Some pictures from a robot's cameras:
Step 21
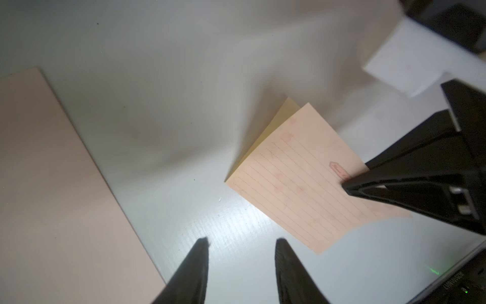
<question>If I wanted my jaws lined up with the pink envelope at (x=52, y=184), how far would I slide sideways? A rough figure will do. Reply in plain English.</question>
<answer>Roughly 0.15 m left for the pink envelope at (x=52, y=184).</answer>
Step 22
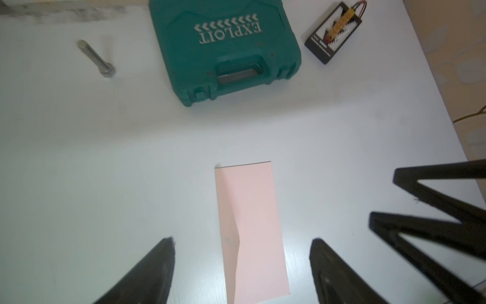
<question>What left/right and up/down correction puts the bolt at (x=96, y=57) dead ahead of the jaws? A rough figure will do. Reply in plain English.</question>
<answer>Roughly 0.24 m left and 0.09 m up.</answer>
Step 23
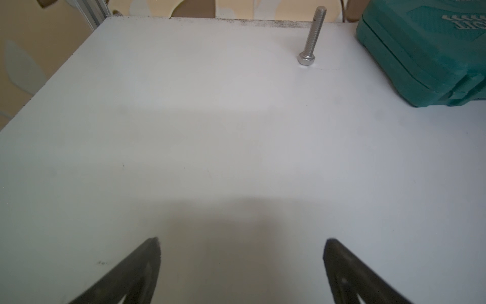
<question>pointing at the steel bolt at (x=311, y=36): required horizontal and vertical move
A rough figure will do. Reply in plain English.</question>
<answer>Move 0.09 m right and 0.11 m up to align with the steel bolt at (x=311, y=36).</answer>
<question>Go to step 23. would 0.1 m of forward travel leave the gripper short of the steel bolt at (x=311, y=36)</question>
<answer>yes</answer>
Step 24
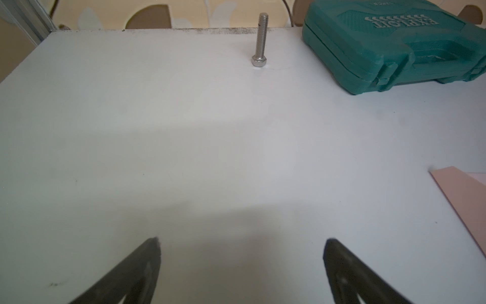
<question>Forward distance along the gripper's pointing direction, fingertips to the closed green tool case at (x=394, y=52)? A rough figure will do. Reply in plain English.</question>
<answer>0.18 m more.</answer>
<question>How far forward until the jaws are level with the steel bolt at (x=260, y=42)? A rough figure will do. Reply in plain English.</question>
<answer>Roughly 0.23 m ahead of the tips.</answer>
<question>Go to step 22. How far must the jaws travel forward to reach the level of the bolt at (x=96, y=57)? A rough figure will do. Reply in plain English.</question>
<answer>Estimated 0.24 m.</answer>
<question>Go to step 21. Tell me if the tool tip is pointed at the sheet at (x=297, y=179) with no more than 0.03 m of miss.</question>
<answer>no</answer>
